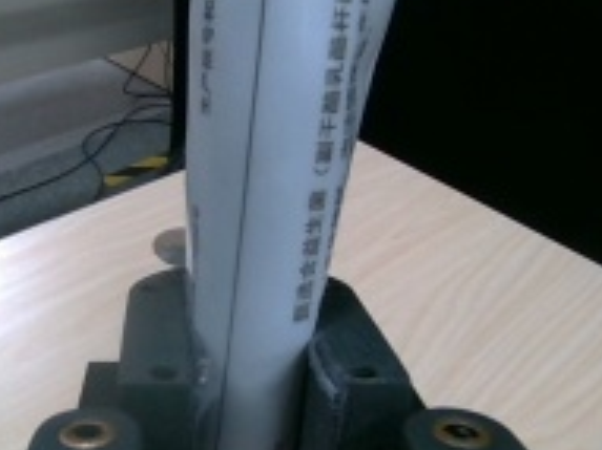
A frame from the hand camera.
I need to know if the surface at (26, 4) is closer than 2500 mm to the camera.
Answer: Yes
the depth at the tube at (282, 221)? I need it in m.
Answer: It's about 0.079 m away.
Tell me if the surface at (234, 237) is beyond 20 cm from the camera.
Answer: No
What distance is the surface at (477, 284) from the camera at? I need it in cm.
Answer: About 52.8 cm from the camera.
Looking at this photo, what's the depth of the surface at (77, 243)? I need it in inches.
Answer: Looks like 18.9 in.
